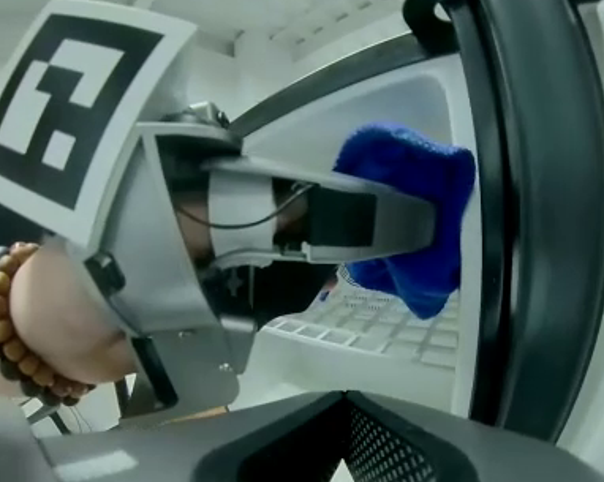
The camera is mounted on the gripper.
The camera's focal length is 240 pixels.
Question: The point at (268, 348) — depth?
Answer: Around 45.0 cm.

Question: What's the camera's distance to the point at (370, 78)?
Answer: Around 12.2 cm.

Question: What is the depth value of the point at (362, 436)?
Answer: Around 6.2 cm.

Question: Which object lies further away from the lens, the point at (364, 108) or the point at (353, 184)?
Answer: The point at (364, 108).

